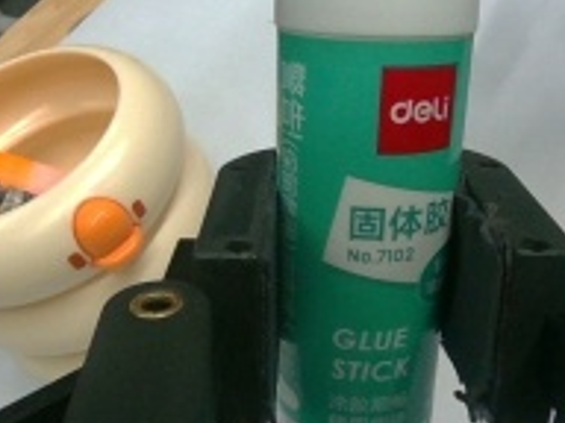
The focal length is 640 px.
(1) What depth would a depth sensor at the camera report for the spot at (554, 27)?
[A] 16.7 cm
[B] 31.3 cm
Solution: [B]
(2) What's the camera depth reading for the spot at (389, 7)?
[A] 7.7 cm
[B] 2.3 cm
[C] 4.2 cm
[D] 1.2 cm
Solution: [A]
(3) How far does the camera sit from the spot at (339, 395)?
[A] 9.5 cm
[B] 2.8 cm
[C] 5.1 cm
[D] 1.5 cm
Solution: [A]
